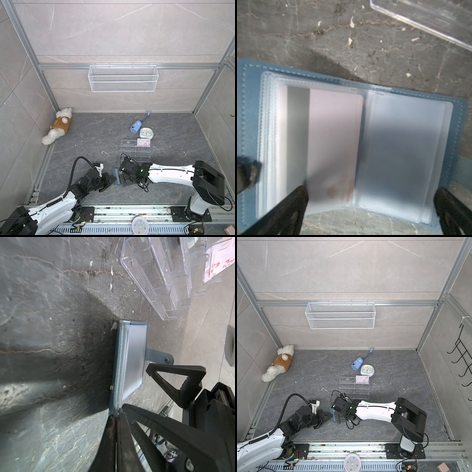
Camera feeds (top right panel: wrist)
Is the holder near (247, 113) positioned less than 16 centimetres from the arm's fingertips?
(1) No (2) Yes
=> 2
